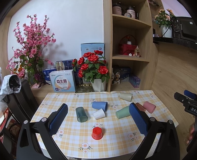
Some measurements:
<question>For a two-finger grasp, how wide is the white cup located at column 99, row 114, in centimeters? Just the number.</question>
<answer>6.9</answer>
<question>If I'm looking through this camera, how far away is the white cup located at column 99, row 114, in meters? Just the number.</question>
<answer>0.452</answer>
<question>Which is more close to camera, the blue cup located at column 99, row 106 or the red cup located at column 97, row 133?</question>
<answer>red cup</answer>
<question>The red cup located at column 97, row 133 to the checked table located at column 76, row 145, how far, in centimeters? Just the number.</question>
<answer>14.5</answer>
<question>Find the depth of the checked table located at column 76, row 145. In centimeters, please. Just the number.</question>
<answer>29.0</answer>
